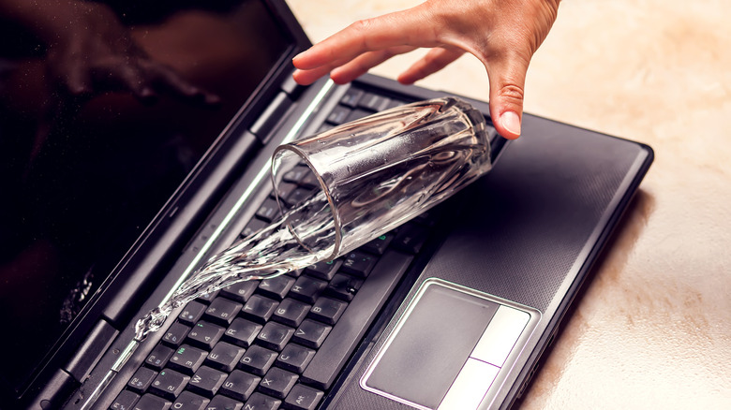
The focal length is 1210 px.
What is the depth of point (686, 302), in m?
0.713
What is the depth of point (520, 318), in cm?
67.7
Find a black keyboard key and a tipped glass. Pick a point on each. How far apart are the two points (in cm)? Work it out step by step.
Black keyboard key: pixel (355, 316), depth ≈ 69.5 cm
Tipped glass: pixel (379, 172), depth ≈ 70.1 cm
Offset in the image plane ≈ 8.4 cm
Depth offset = 70.1 - 69.5 = 0.6 cm
Total distance = √(offset in the image plane² + depth offset²) = √(8.4² + 0.6²) = 8.4 cm
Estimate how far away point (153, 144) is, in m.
0.743
